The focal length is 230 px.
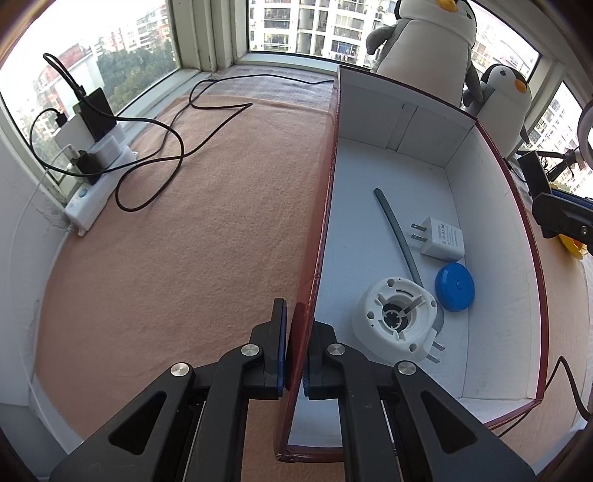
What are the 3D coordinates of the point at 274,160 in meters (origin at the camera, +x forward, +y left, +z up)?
(0.247, 0.021, 0.098)

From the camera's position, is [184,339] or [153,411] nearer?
[153,411]

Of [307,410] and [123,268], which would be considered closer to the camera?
[307,410]

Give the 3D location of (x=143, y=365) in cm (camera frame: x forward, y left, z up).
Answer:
(14.6, 12.8, -10.2)

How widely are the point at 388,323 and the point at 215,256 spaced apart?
5.93 inches

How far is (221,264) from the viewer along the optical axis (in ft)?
0.626

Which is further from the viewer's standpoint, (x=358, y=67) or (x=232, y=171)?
(x=358, y=67)

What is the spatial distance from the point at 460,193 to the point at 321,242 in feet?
0.833

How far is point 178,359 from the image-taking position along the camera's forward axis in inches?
6.02

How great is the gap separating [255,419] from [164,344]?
0.317 feet

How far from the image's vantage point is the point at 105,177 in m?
0.199

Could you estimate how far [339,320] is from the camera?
0.576 feet

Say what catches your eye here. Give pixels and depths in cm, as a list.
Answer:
- blue disc (455, 286): 17.9 cm

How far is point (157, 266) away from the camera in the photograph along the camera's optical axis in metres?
0.186

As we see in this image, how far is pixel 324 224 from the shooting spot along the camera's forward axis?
97 mm

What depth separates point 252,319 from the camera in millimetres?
173

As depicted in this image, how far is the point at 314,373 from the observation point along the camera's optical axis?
0.231 ft

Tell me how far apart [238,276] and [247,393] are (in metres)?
0.128
